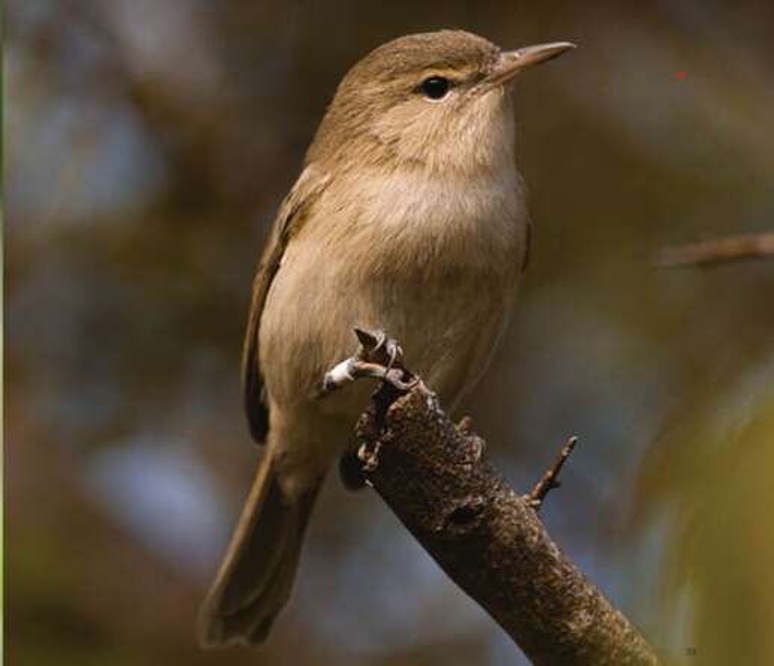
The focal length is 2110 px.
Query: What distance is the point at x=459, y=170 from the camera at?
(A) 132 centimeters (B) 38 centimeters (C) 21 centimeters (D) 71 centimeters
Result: (B)
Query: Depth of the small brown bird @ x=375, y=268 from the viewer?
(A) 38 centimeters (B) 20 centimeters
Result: (A)
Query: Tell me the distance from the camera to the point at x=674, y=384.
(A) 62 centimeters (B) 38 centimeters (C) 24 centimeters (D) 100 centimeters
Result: (B)
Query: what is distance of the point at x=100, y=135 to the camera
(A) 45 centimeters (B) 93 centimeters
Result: (A)
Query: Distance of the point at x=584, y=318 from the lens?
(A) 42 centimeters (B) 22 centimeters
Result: (A)
